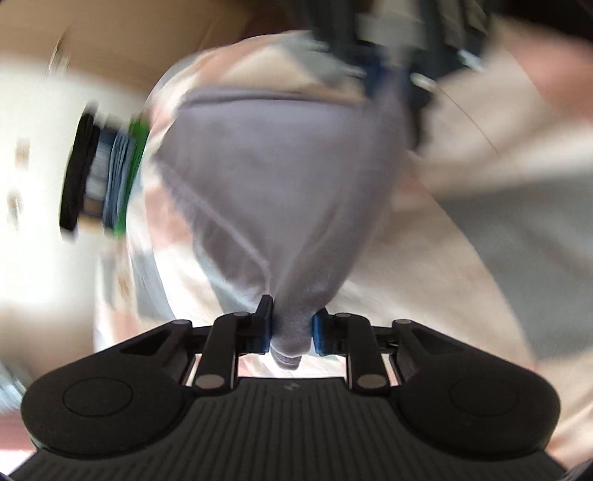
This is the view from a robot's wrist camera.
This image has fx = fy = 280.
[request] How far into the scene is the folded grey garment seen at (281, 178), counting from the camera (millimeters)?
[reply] 217 mm
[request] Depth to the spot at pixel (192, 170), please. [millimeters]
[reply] 309 mm
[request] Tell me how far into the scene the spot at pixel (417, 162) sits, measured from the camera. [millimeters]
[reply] 146 mm
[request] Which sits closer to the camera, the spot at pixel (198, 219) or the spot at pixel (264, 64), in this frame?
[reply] the spot at pixel (264, 64)
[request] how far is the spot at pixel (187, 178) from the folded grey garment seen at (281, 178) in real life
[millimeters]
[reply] 156 mm
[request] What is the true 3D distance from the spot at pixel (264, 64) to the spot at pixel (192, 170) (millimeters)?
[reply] 149 mm
